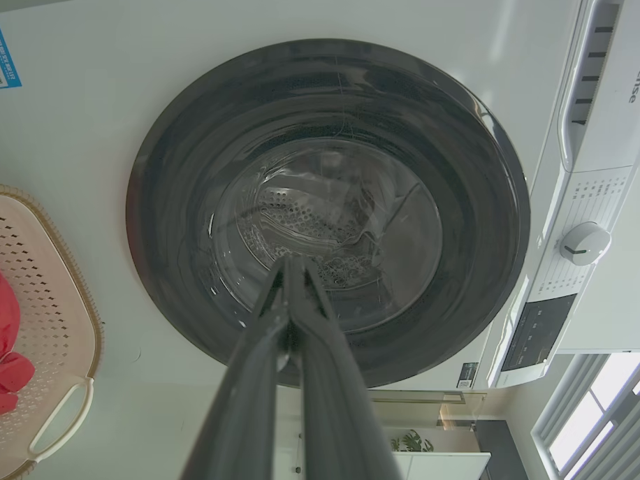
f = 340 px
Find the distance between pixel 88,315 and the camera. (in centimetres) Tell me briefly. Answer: Roughly 43 cm.
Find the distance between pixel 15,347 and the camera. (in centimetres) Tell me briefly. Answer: Roughly 42 cm.
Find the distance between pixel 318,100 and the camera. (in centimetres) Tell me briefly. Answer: Roughly 36 cm.
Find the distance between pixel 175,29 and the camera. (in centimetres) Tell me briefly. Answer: Roughly 34 cm.
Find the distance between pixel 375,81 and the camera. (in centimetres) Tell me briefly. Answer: Roughly 34 cm.
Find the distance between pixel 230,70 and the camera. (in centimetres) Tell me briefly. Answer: Roughly 34 cm.
